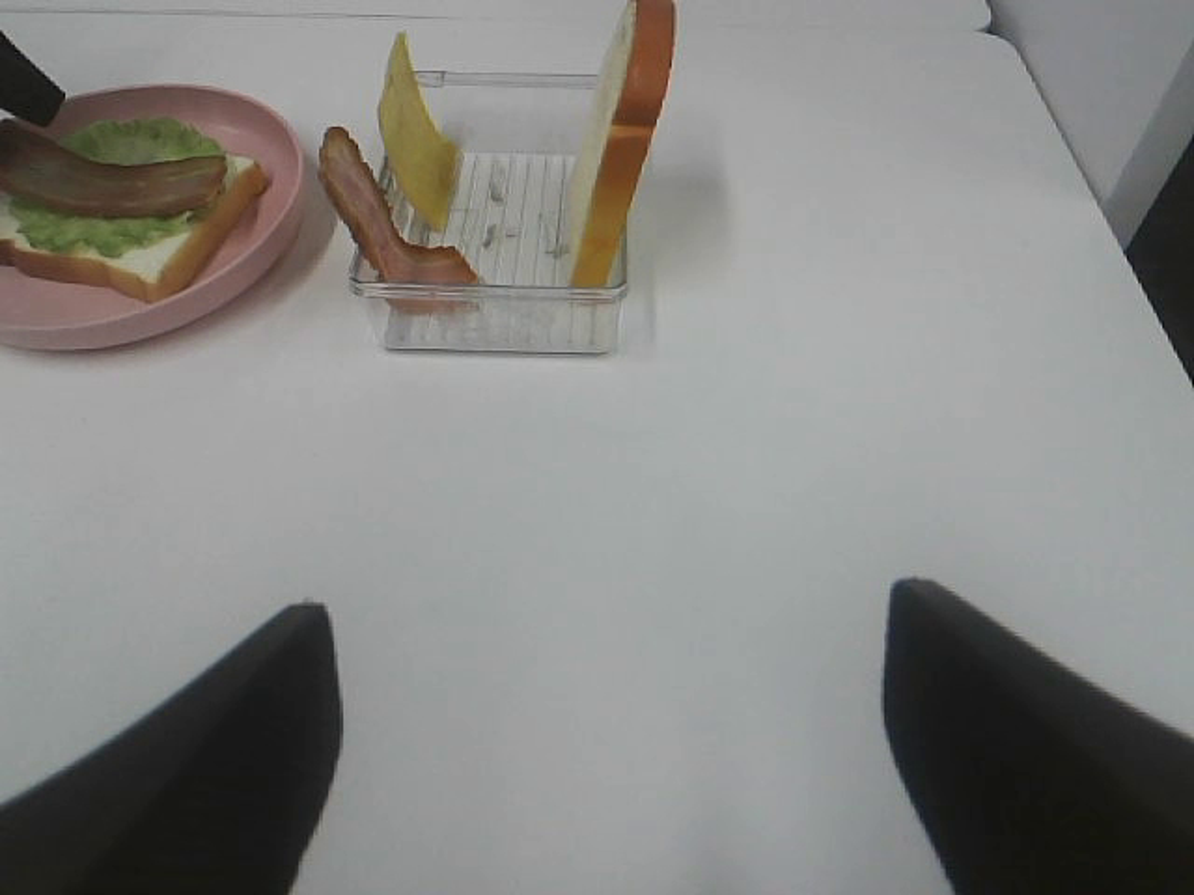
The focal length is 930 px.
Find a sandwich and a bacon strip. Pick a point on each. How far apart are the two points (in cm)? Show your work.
Sandwich: at (122, 206), depth ≈ 49.9 cm
Bacon strip: at (349, 185), depth ≈ 43.7 cm
Offset in the image plane ≈ 13.7 cm
Depth offset = 49.9 - 43.7 = 6.2 cm
Straight-line distance = sqrt(offset in the image plane^2 + depth offset^2) = sqrt(13.7^2 + 6.2^2) = 15.0 cm
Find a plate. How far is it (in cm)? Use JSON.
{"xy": [43, 312], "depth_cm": 48.7}
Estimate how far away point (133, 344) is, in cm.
47.8
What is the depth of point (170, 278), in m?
0.485
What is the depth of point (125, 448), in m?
0.436
